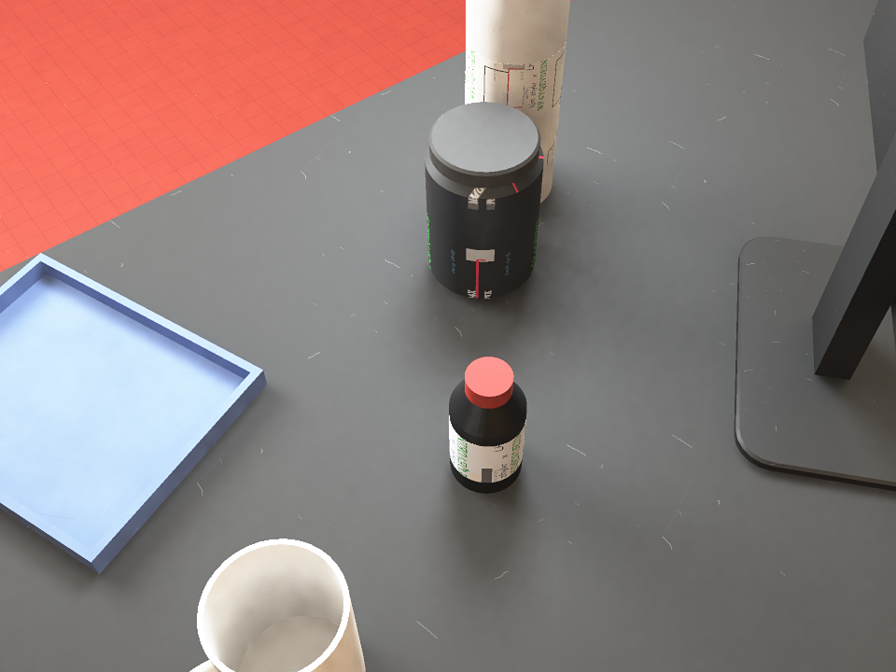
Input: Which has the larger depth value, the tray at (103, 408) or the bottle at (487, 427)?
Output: The tray
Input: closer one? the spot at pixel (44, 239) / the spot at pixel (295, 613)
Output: The spot at pixel (295, 613)
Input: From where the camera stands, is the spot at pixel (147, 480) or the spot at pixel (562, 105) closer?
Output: The spot at pixel (147, 480)
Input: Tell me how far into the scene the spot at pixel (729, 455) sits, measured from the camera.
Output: About 67 cm
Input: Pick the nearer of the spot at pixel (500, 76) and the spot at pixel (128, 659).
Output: The spot at pixel (128, 659)
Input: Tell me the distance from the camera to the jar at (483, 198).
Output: About 67 cm
